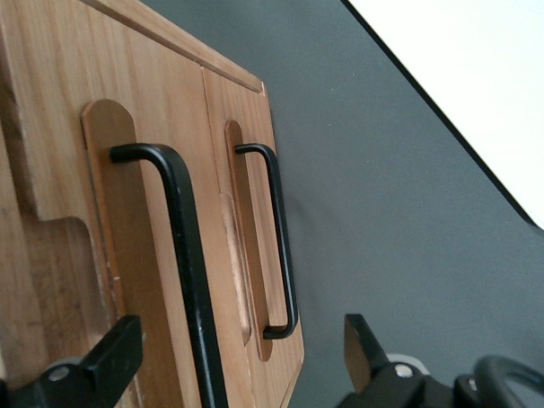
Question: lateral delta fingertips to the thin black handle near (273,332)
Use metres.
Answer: right: 0.020 m

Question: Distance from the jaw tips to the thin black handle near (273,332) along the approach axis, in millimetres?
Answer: approx. 138 mm

